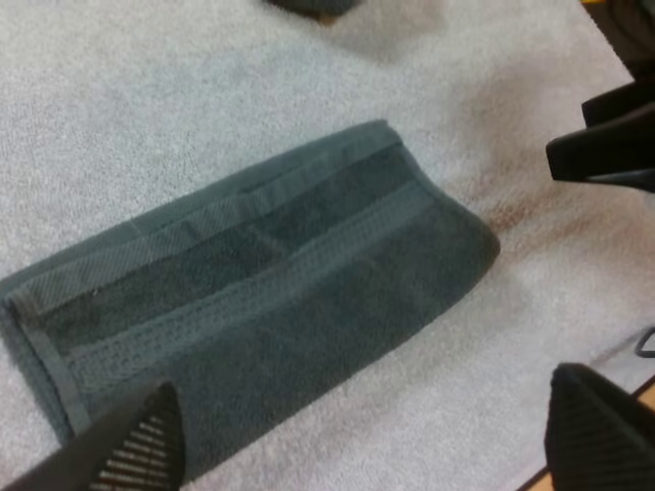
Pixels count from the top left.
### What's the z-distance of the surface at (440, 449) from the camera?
It's about 0.370 m away.

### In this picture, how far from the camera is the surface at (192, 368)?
Approximately 0.332 m.

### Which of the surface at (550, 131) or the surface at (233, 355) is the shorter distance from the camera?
The surface at (233, 355) is closer to the camera.

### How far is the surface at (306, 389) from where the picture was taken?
0.350 m from the camera.

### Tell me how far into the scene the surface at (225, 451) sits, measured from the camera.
The surface at (225, 451) sits about 0.325 m away.

